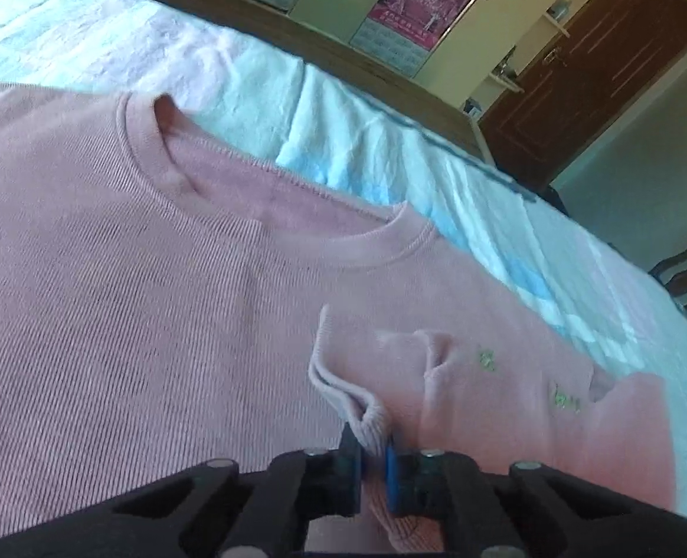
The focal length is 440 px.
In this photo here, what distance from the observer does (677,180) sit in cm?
224.3

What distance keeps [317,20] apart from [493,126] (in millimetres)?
1540

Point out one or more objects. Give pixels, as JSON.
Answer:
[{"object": "ribbed cuff", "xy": [371, 418]}]

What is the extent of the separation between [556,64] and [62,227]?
3.215m

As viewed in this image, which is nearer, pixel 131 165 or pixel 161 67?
pixel 131 165

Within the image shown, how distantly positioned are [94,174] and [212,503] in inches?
5.40

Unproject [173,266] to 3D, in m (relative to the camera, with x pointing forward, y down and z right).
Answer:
(0.147, -0.005, -0.060)

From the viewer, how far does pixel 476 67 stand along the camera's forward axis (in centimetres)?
218.0

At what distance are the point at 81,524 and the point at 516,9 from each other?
256.0 centimetres

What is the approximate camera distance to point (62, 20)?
0.708 ft

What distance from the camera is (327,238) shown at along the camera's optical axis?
0.197m

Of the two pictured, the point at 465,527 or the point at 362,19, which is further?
the point at 362,19

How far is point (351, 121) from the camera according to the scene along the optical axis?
0.970 feet

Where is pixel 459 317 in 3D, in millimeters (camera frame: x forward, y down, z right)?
(205, 18, 55)

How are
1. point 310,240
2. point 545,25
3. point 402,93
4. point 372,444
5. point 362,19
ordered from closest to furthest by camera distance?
point 372,444 → point 310,240 → point 402,93 → point 362,19 → point 545,25

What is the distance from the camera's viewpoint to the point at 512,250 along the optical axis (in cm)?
30.2

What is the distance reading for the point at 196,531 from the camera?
66mm

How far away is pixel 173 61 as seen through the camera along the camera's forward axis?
0.242 meters
